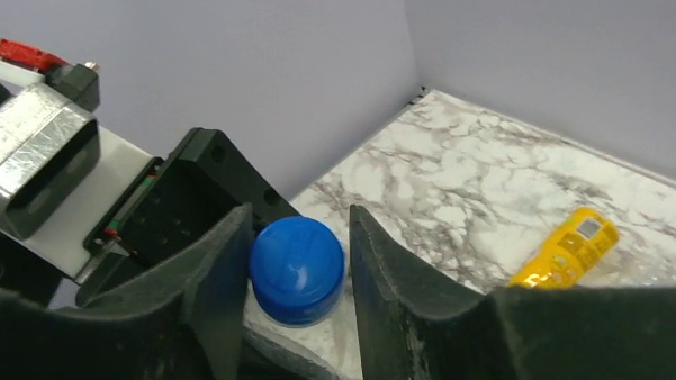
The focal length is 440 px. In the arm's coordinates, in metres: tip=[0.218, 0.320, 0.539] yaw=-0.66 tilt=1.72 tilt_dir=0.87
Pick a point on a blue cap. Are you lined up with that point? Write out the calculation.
Blue cap: pixel (297, 268)
Where the gripper would land, going straight down: (342, 298)
Gap right in the image ≈ 0.001 m
Gap up in the image ≈ -0.022 m, after correcting for the viewing angle (in raw pixels, the point is above the landing spot)
Image right, in the arm's axes = (cos(yaw), sin(yaw)) = (cos(-0.66), sin(-0.66)) = (0.790, -0.613)
Image up, in the arm's axes = (-sin(yaw), cos(yaw)) = (0.613, 0.790)
Move = gap right × image right + gap up × image up = 0.001 × (0.790, -0.613) + (-0.022) × (0.613, 0.790) = (-0.013, -0.018) m
New position = tip + move = (0.218, 0.320) + (-0.013, -0.018) = (0.205, 0.302) m
Length of the move = √((-0.013)² + (-0.018)²) = 0.022 m
Lined up (within 0.02 m)? 0.022 ≥ 0.02, so no
